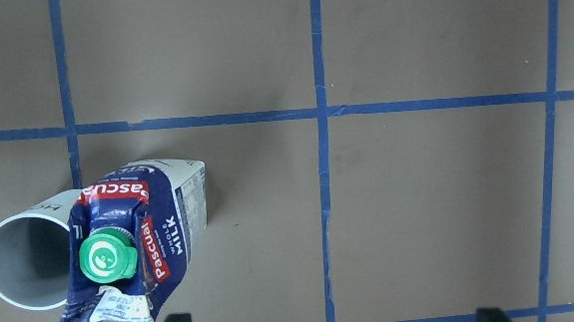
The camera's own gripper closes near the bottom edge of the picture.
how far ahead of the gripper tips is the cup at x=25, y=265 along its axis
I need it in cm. 24.2cm.
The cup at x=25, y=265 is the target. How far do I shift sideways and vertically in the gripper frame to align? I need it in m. 0.253m left, then 0.069m down.
